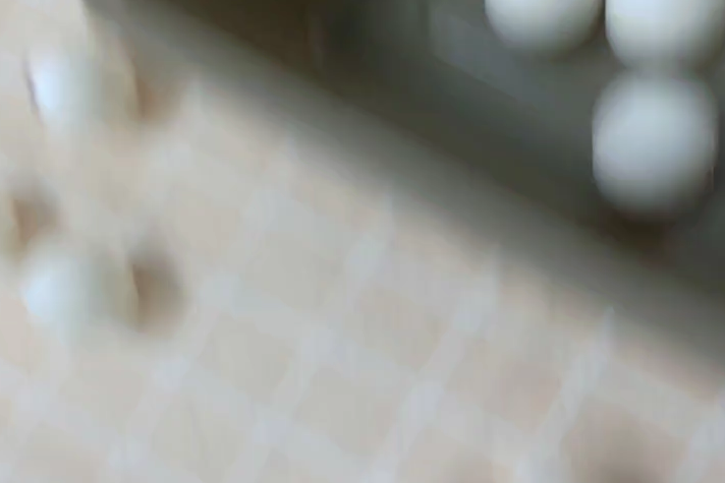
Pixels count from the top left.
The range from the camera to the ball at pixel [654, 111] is 0.284 m.
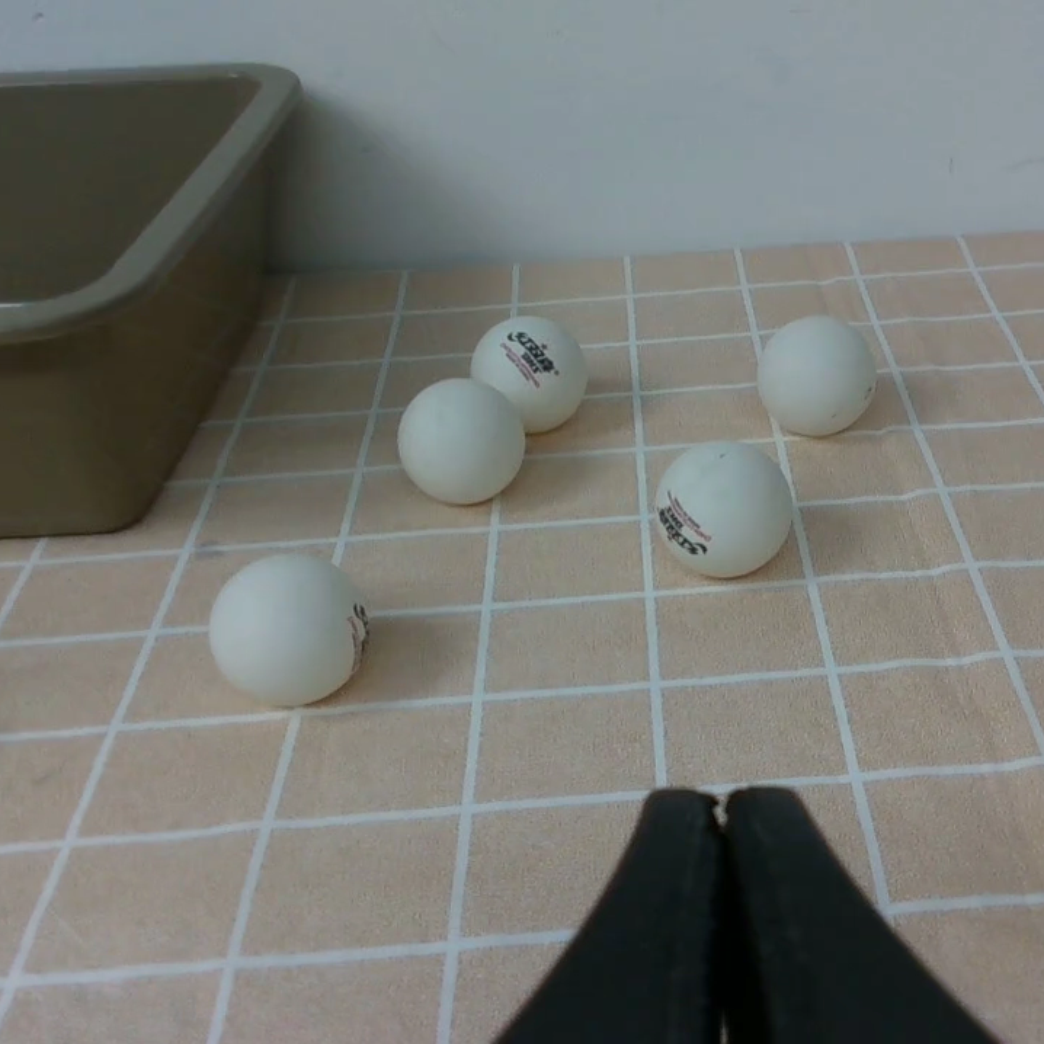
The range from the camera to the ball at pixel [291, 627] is 0.333 m.
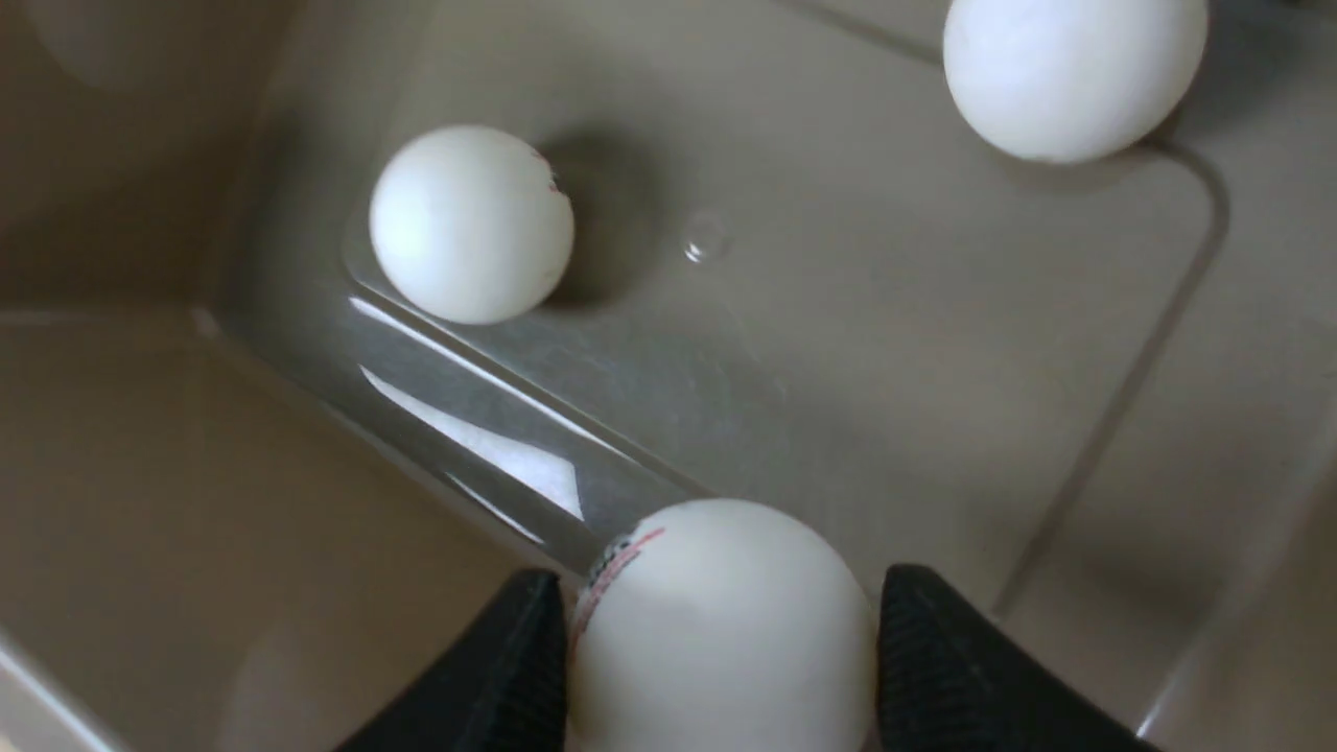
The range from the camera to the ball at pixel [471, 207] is 0.174 m.
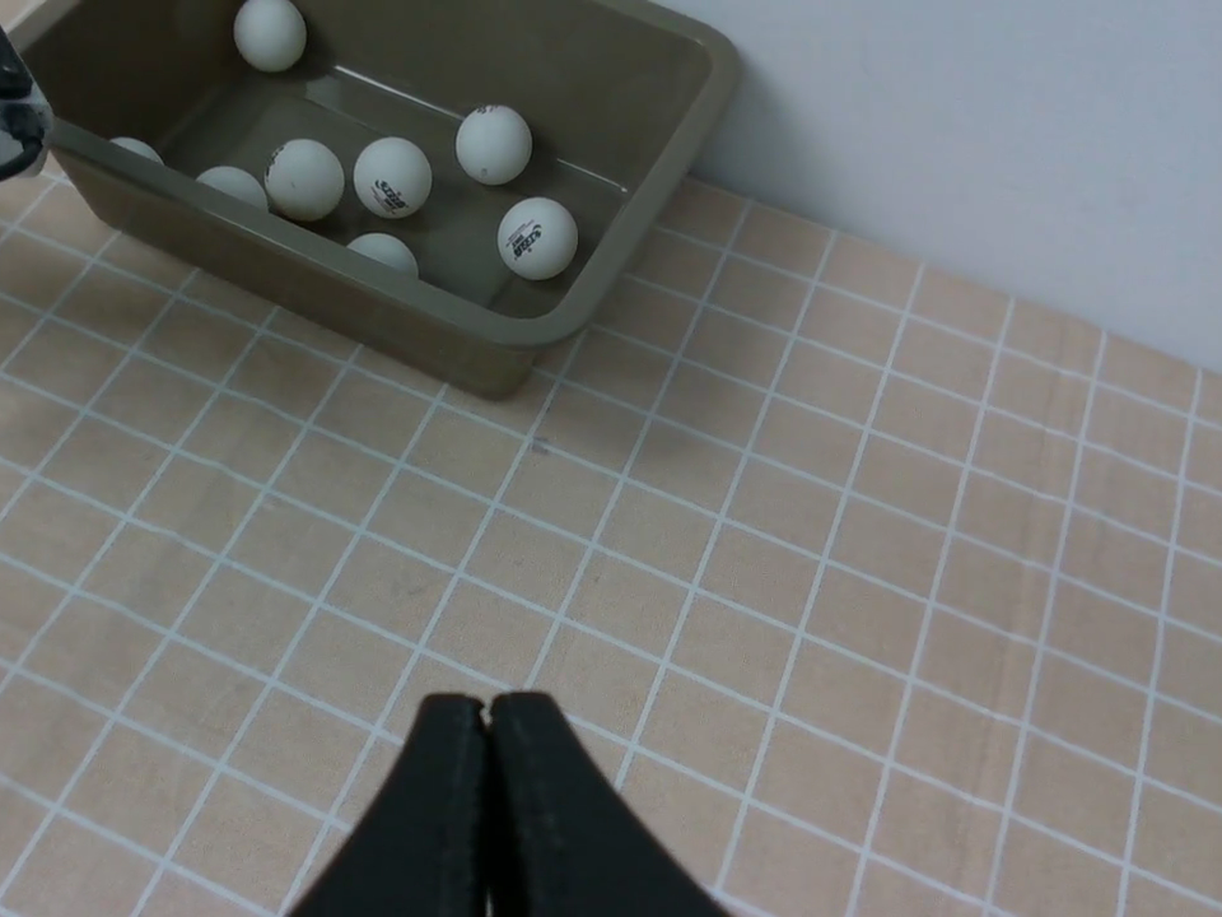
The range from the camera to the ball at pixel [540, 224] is 0.561 m.
